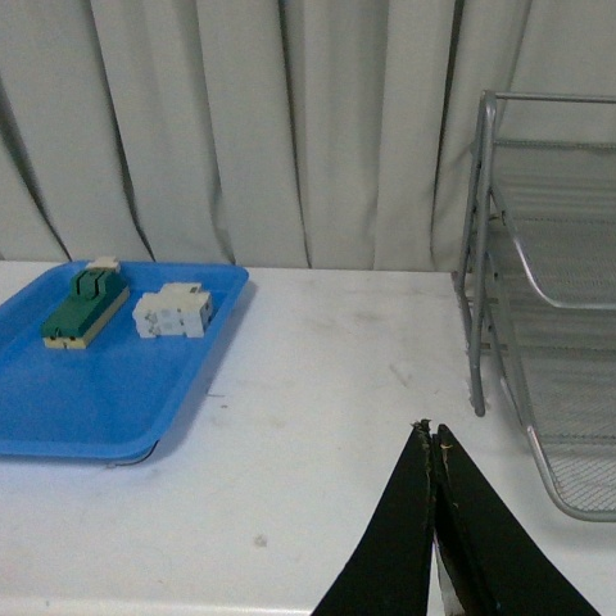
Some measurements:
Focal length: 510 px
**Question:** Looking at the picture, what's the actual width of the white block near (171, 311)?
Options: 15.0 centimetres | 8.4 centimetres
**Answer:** 8.4 centimetres

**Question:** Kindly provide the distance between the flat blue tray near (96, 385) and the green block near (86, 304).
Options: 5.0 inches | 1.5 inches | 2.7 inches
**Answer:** 5.0 inches

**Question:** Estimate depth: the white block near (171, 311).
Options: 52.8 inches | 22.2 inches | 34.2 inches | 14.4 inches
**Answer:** 22.2 inches

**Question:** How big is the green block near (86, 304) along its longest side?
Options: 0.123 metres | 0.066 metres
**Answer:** 0.123 metres

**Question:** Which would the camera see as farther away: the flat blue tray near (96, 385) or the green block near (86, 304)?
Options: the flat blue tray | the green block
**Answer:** the green block

